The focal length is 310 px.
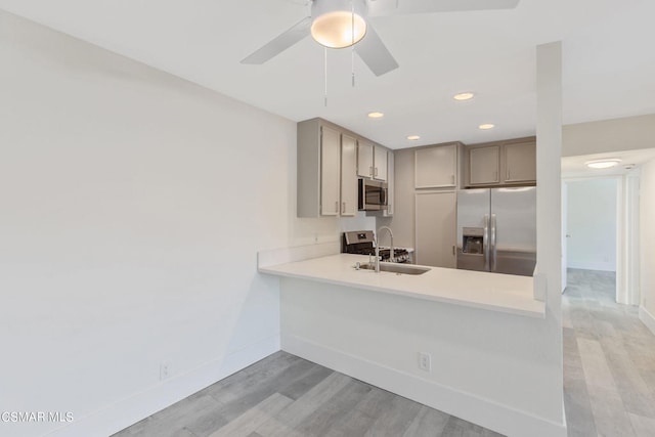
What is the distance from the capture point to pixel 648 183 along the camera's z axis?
3715mm

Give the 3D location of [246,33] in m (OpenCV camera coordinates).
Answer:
(-0.44, -0.99, 1.65)

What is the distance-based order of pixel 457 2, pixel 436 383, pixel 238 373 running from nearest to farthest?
1. pixel 457 2
2. pixel 436 383
3. pixel 238 373

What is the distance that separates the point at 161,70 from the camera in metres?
2.10

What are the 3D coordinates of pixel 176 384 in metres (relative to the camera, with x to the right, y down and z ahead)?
(-1.09, 1.20, 2.22)

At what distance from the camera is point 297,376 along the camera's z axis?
2.62 m

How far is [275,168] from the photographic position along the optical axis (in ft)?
9.82

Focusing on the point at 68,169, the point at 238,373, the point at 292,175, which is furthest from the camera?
the point at 292,175

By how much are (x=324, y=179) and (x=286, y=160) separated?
17.3 inches

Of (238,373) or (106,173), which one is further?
(238,373)

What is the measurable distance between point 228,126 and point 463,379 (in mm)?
2597

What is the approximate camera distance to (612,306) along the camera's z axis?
175 inches

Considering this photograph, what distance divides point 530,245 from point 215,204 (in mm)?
3230

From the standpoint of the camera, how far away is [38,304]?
1.63 metres

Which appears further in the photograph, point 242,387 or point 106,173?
point 242,387

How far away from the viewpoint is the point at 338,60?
6.30ft

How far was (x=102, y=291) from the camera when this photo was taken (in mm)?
1861

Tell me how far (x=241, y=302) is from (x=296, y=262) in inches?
27.3

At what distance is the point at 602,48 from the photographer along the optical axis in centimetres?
181

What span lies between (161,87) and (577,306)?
19.1 feet

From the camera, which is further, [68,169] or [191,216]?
[191,216]

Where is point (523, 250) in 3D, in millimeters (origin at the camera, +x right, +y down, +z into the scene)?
(2138, 346, 3348)

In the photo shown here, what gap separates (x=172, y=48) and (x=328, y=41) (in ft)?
3.68
